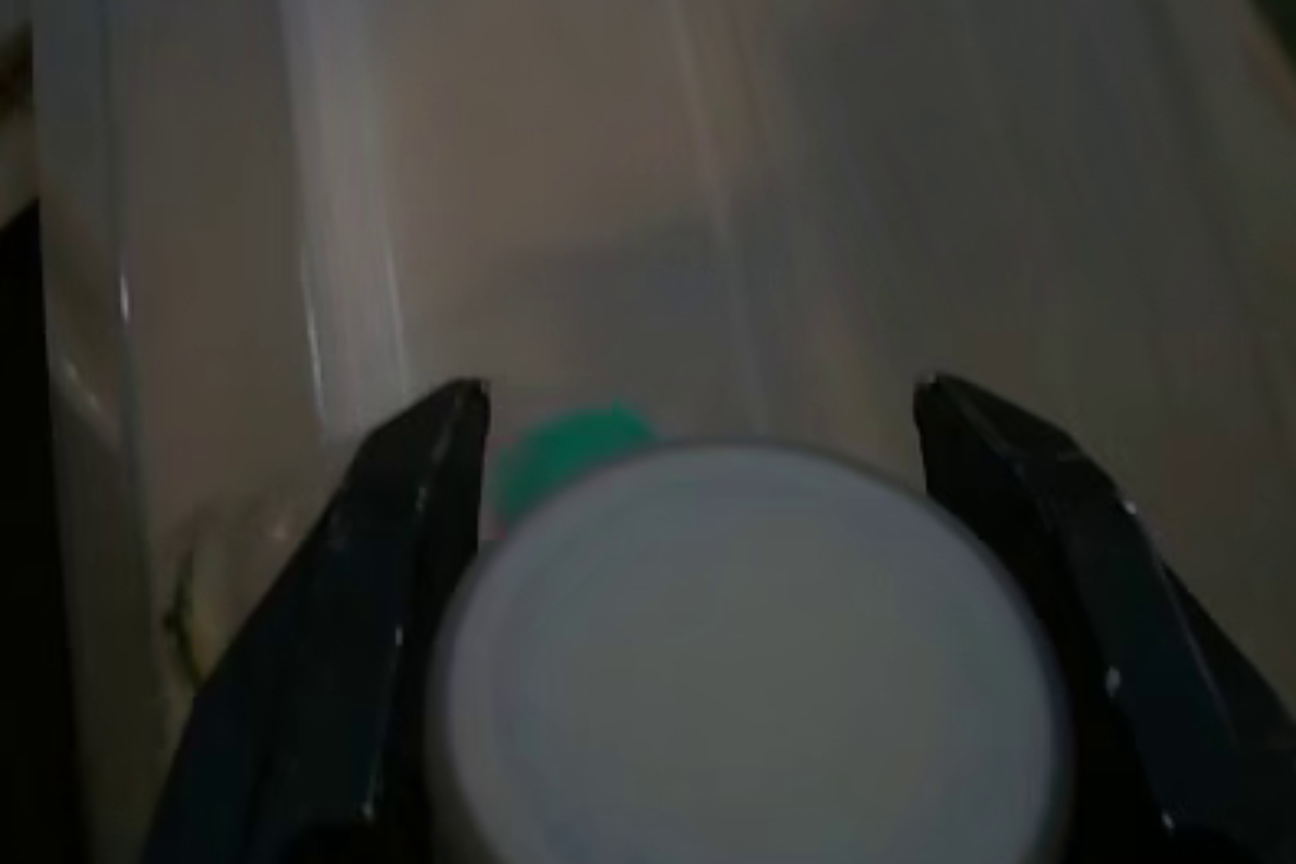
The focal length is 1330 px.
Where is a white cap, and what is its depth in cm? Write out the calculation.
Pixel: (754, 770)
Edge pixels: (430, 754), (1065, 754)
Size in pixels = 1065 − 430 = 635 px
Real size ≈ 3.4 cm
Depth = focal length × real size / size in pixels = 1330 × 3.4 / 635 = 7.1 cm
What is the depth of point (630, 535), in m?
0.08
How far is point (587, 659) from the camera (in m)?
0.07
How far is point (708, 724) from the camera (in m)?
0.07
